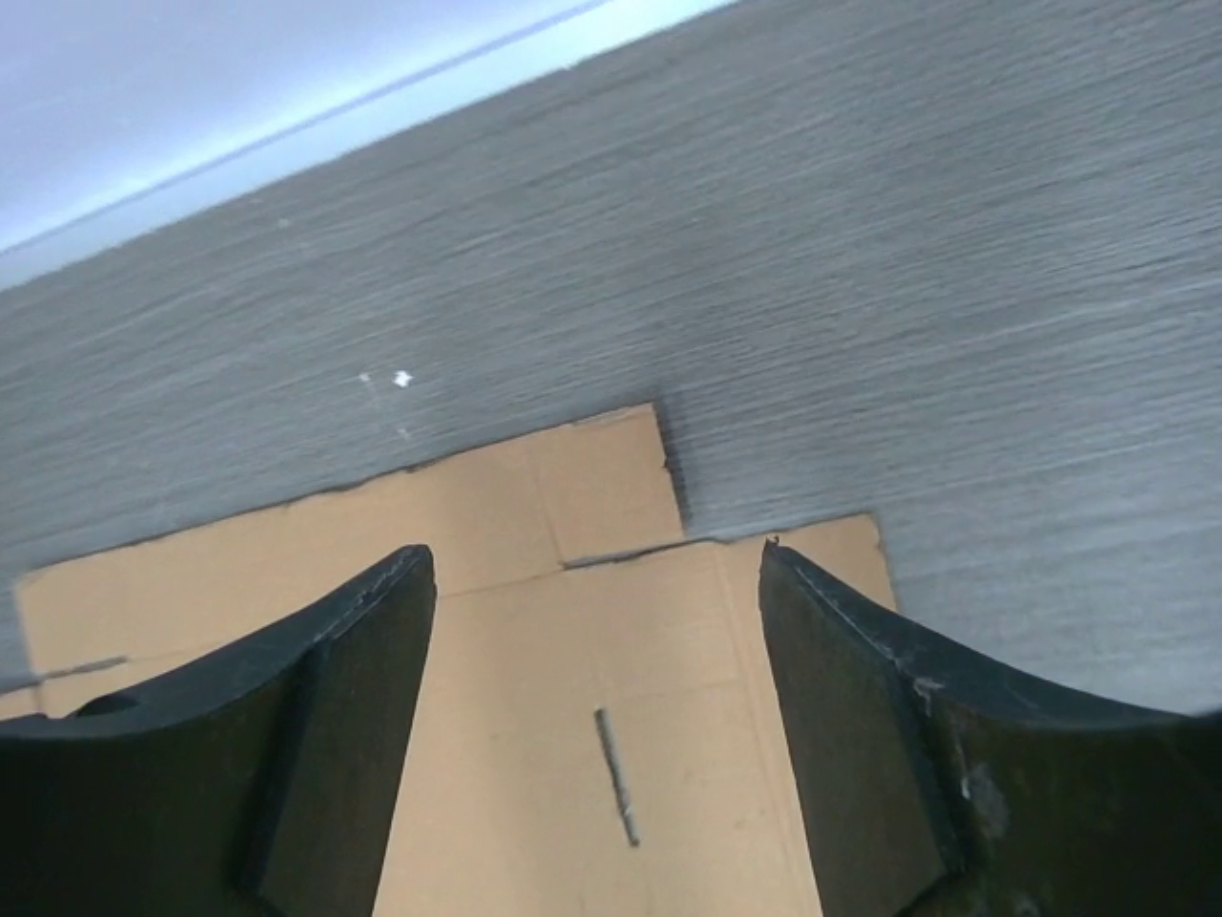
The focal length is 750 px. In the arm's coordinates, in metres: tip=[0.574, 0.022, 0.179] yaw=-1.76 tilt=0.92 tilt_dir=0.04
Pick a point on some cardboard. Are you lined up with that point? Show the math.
Cardboard: pixel (548, 635)
Going straight down, the gripper lands at: (705, 516)
Gap right in the image: about -0.068 m
Gap up in the image: about -0.053 m
Image right, in the arm's axes = (cos(yaw), sin(yaw)) = (cos(-1.76), sin(-1.76)) = (-0.188, -0.982)
Image up, in the arm's axes = (-sin(yaw), cos(yaw)) = (0.982, -0.188)
Move = gap right * image right + gap up * image up = -0.068 * (-0.188, -0.982) + (-0.053) * (0.982, -0.188) = (-0.039, 0.077) m
Goal = tip + move = (0.574, 0.022) + (-0.039, 0.077) = (0.535, 0.099) m
Length of the move = sqrt((-0.039)^2 + 0.077^2) = 0.086 m
Lined up (within 0.02 m)? 0.086 >= 0.02, so no
